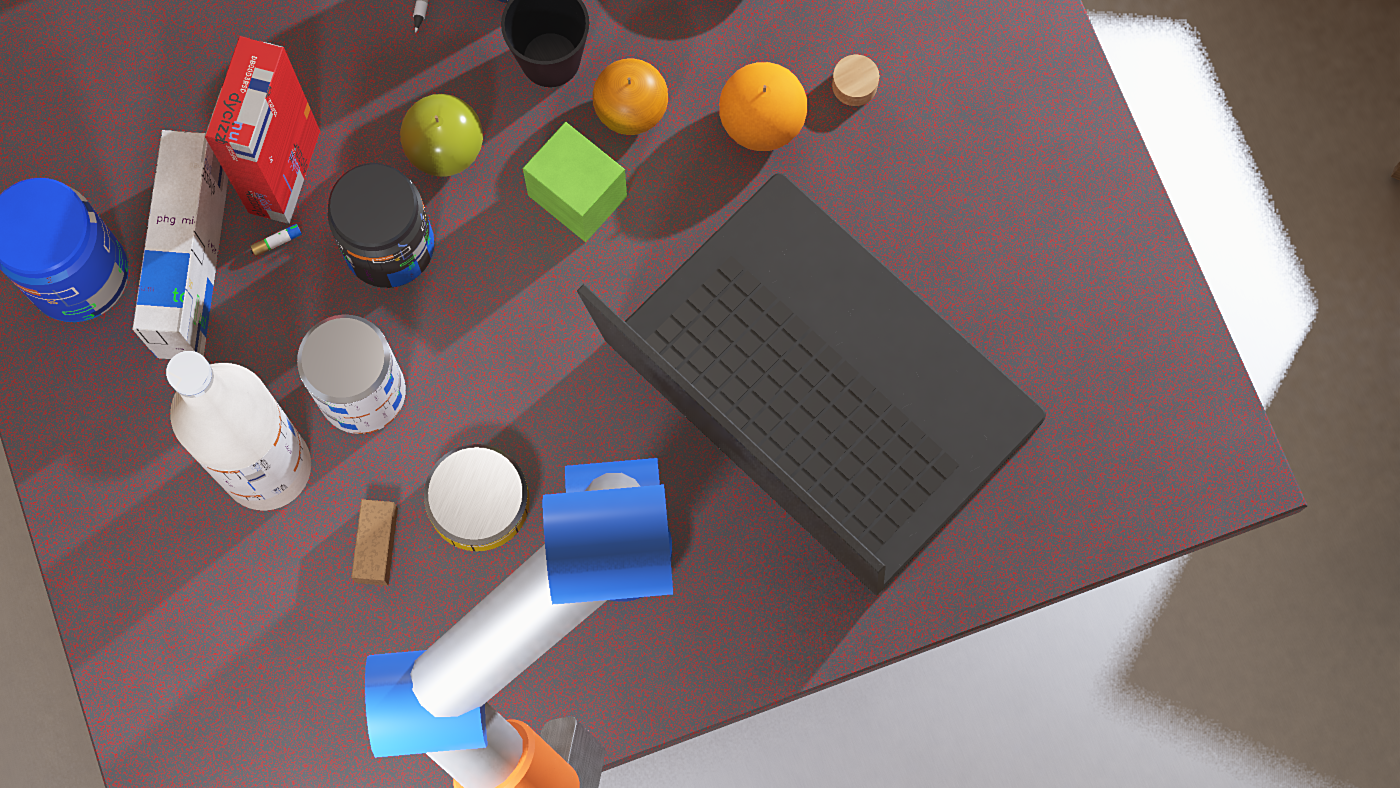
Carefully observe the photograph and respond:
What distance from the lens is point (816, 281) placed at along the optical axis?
1893mm

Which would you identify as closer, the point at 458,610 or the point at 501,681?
the point at 501,681

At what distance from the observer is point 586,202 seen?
1.850m

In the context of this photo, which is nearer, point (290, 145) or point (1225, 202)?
point (290, 145)

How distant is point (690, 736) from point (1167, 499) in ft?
1.457

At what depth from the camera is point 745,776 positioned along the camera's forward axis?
258.4 cm

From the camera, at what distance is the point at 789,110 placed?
1879 mm

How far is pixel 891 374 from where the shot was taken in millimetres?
1873

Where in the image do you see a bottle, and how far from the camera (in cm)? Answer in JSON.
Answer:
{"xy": [237, 431], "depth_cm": 165.4}

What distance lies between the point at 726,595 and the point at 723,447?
4.89 inches

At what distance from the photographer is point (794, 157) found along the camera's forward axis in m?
1.934

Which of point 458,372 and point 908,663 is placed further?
point 908,663

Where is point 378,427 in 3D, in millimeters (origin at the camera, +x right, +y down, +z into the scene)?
(-269, 28, 1859)

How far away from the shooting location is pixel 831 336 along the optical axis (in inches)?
74.05

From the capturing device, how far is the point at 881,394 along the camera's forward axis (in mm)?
1867

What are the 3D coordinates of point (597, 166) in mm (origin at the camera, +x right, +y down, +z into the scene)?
(-86, -190, 1858)

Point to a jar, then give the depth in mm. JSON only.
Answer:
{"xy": [380, 225], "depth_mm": 1802}

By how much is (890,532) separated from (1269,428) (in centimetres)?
33.6

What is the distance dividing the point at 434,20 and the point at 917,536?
0.623 m
